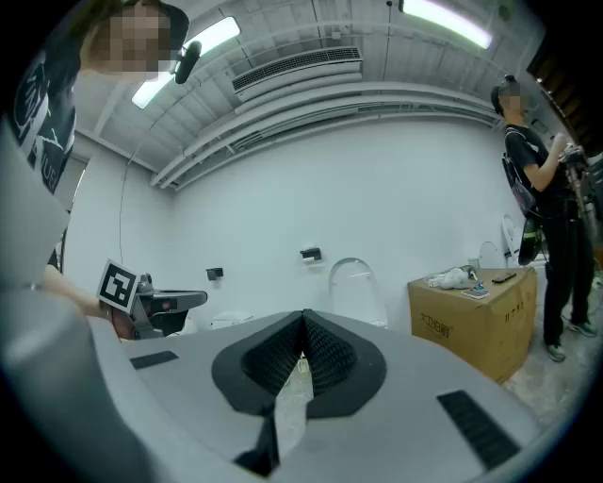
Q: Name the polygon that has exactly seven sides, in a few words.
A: A heptagon
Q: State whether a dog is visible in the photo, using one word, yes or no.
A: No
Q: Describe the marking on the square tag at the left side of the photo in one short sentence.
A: It has a blocky black-and-white pattern like a fiducial marker.
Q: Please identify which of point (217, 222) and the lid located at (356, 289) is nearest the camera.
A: The lid located at (356, 289) sits closer.
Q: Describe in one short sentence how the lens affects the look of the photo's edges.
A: The wide fisheye lens bends straight lines and leaves dark corners.
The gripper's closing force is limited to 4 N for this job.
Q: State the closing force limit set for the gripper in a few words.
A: 4 N
